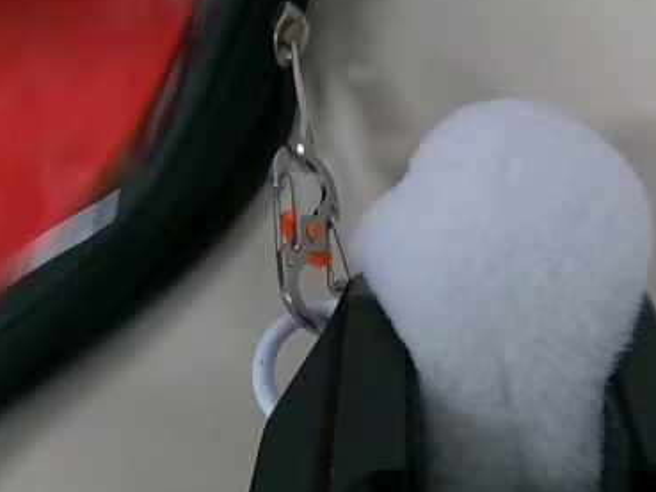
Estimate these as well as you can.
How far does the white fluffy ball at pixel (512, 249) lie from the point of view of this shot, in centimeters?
6.6cm
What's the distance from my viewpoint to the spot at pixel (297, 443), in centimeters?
6.3cm
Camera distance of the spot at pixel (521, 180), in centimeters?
6.8cm
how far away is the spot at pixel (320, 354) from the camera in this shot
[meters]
0.073m
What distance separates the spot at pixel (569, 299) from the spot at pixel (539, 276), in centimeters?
0.4cm
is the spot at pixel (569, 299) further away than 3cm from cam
yes
